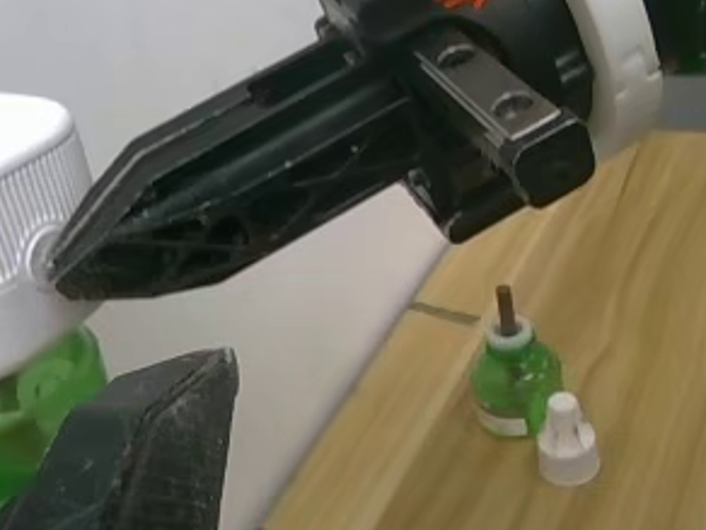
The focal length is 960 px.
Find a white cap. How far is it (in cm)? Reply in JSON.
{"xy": [566, 439], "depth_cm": 43.9}
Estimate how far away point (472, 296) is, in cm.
57.2
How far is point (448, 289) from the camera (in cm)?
58.4
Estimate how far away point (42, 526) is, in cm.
6.7
